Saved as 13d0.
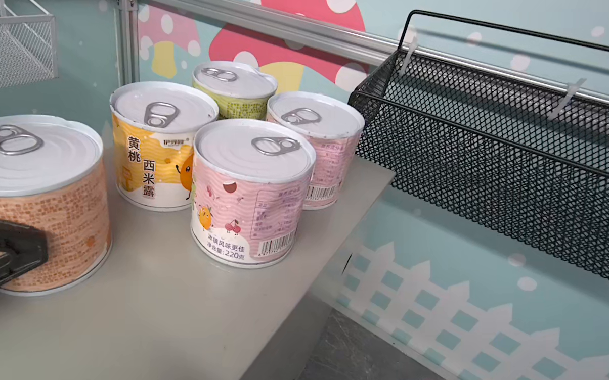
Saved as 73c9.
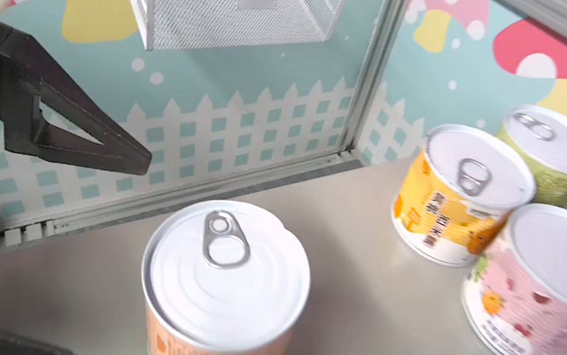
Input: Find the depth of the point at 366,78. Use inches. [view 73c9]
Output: 34.6 inches
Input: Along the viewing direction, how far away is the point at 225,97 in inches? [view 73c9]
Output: 29.8 inches
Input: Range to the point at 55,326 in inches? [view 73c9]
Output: 8.5 inches
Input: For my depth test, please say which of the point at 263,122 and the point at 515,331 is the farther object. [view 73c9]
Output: the point at 263,122
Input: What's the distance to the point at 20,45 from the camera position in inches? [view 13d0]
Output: 14.9 inches
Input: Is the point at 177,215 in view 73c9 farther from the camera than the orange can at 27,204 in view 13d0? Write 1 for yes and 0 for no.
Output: 1
